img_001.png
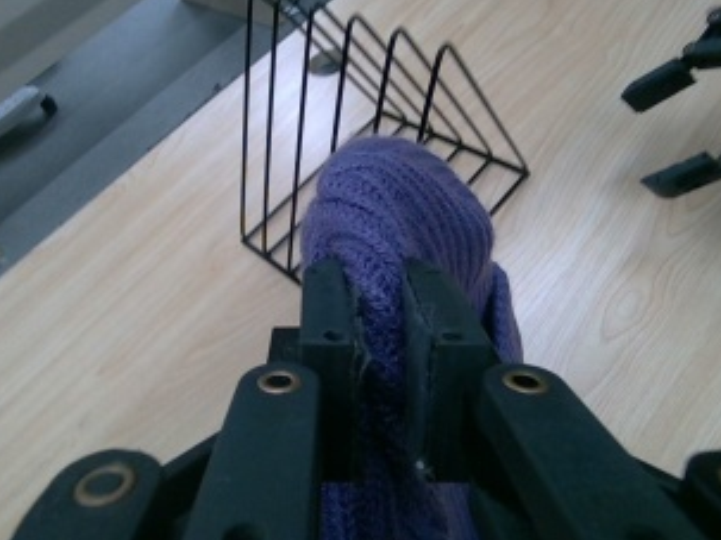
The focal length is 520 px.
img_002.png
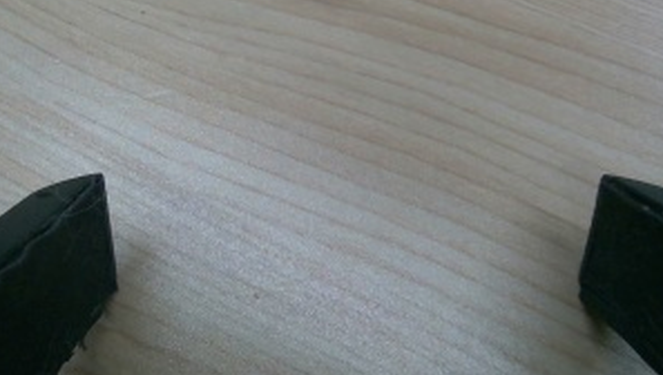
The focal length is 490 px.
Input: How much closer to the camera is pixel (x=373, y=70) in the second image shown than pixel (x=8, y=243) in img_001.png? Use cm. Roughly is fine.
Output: 124
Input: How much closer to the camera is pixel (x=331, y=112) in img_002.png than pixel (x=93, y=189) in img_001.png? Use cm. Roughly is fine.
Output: 130
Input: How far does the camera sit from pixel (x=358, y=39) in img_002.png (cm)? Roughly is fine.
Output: 12
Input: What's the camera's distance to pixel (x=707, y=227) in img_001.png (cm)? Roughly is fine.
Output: 38
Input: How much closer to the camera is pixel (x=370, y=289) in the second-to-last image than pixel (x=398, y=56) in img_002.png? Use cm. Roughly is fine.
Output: 2
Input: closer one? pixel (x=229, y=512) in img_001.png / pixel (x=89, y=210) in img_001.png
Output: pixel (x=229, y=512) in img_001.png
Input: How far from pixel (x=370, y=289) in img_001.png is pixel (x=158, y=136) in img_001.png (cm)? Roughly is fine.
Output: 157
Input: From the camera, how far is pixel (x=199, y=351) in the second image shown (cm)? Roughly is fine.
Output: 9
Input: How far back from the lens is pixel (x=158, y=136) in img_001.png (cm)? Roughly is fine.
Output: 149
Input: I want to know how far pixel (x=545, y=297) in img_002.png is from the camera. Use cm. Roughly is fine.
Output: 10
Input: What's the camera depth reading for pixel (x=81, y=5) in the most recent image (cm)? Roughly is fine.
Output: 12
